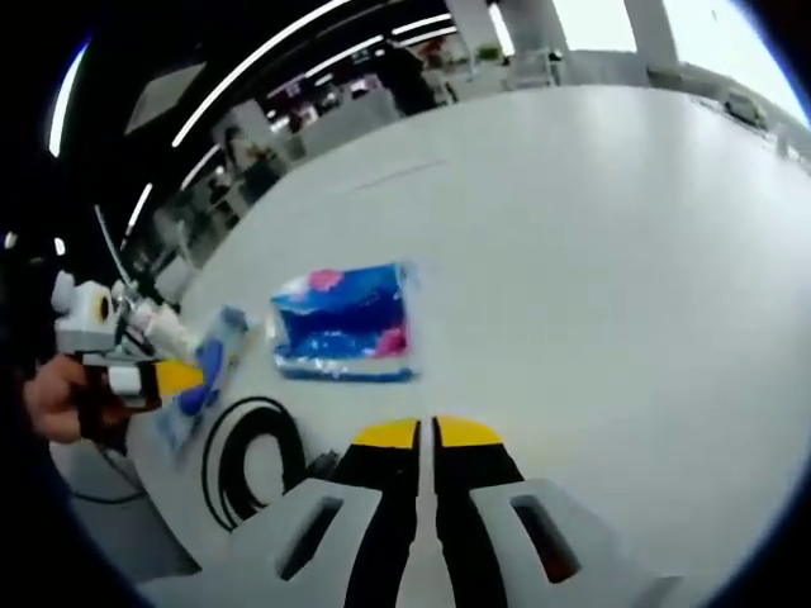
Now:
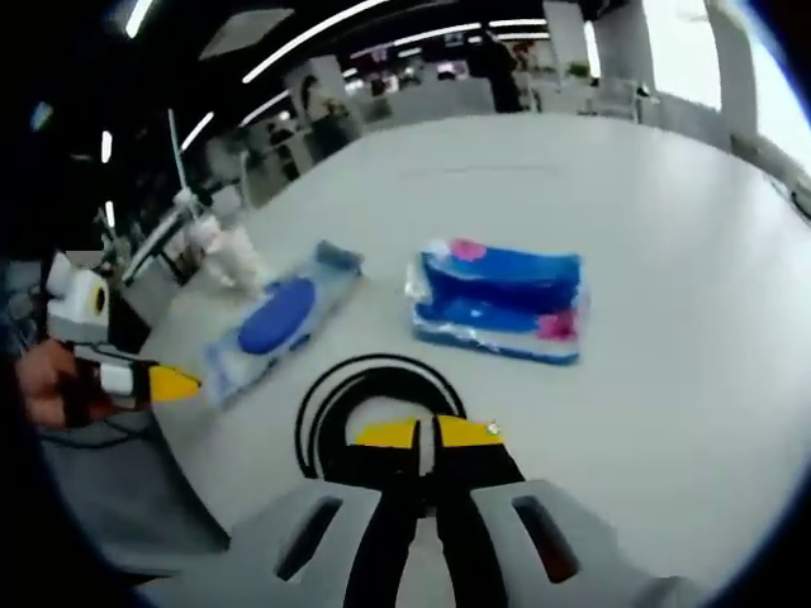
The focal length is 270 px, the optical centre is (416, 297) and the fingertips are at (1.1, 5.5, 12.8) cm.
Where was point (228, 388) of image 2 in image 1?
[175, 448]
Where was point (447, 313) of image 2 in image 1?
[300, 349]
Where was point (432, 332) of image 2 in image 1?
[291, 370]
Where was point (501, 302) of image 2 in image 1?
[347, 326]
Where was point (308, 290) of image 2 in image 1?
[218, 350]
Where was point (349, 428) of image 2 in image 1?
[246, 471]
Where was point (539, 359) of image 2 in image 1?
[377, 378]
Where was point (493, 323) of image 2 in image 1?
[335, 351]
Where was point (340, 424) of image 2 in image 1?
[239, 468]
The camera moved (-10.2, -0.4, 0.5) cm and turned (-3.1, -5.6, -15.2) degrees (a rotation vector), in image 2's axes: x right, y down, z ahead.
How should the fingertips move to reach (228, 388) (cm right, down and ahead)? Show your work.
In image 1: (175, 448)
Lens distortion: too large to triangulate
Estimated depth: about 19.7 cm
Right of the camera: about -17.7 cm
Down from the camera: about 8.5 cm
From the fingertips = (right, down, depth) - fingertips = (-17.7, 8.5, 19.7) - (1.1, 5.5, 12.8) = (-18.8, 3.0, 6.9) cm
Between the fingers? no
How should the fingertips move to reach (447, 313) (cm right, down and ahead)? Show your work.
In image 1: (300, 349)
Lens distortion: too large to triangulate
Estimated depth: about 20.2 cm
Right of the camera = (x - centre x) * depth / focal length = (447 - 416) * 20.2 / 270 = 2.3 cm
Down from the camera = (y - centre y) * depth / focal length = (313 - 297) * 20.2 / 270 = 1.2 cm
From the fingertips = (right, down, depth) - fingertips = (2.3, 1.2, 20.2) - (1.1, 5.5, 12.8) = (1.2, -4.3, 7.4) cm
Between the fingers? no
